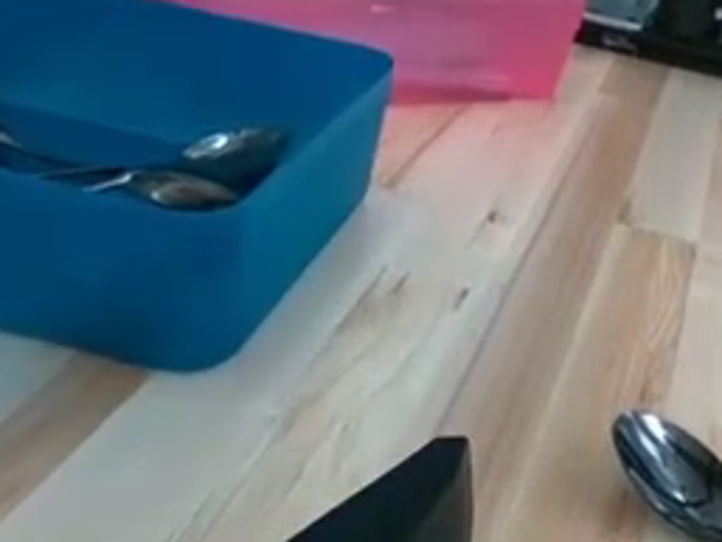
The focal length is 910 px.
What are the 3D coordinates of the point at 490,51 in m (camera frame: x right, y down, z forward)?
(0.080, -0.133, 0.559)

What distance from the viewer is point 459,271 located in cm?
39.9

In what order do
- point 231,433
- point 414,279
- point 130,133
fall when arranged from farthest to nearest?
point 130,133
point 414,279
point 231,433

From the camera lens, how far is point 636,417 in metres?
0.287

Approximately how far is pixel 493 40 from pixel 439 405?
30.6 centimetres

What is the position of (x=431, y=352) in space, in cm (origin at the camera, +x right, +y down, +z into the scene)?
(2.8, 3.1, 34.7)

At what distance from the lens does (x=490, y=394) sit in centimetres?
32.6

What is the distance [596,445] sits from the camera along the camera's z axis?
306 mm

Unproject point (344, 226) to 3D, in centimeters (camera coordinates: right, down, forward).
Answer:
(-0.5, -2.0, 42.6)

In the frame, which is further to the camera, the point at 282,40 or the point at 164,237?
the point at 282,40

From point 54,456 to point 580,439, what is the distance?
0.165 metres

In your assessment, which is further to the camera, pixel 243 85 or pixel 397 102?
pixel 397 102

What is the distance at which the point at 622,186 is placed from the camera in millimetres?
489

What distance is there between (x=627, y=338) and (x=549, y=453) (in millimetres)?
84

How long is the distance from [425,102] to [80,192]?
1.014ft

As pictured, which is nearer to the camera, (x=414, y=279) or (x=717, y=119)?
(x=414, y=279)

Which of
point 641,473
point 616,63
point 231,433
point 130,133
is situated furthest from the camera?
point 616,63

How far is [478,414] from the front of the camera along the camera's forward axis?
0.317m

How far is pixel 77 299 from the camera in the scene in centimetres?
31.2

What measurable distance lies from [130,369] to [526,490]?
0.140 meters

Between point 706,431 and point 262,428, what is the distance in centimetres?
15.6

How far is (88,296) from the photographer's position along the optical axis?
31.0 centimetres

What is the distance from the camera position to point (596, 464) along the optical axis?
29.7 cm
